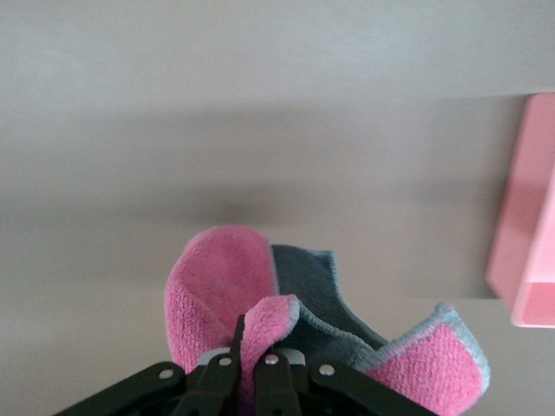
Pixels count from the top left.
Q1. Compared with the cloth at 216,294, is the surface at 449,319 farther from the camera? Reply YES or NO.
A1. NO.

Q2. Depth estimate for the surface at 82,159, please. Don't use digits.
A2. Fifty-four centimetres.

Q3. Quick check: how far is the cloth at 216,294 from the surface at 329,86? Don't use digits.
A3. Thirty-eight centimetres.

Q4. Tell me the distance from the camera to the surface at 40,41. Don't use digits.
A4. Forty-eight centimetres.

